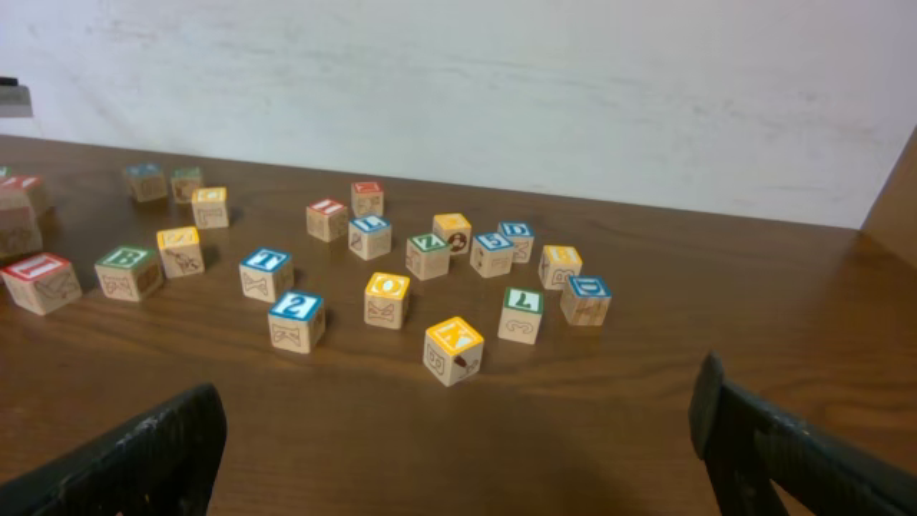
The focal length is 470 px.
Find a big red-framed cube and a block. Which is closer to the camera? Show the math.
Big red-framed cube: pixel (325, 212), depth ≈ 45.0 cm
Block: pixel (453, 343), depth ≈ 30.9 cm
Depths: 30.9 < 45.0
Closer to the camera: block
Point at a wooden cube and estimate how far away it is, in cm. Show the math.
Location: (39, 278)
Edges: (31, 259), (54, 308)
Span in the image = √((54 - 31)² + (308 - 259)²) = 54 px
Real span ≈ 4.0 cm
Distance = focal length · real span / span in the image = 470 · 4.0 / 54 = 34.8 cm
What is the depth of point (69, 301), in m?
0.349
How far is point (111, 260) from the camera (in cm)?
35.1
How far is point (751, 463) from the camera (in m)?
0.081
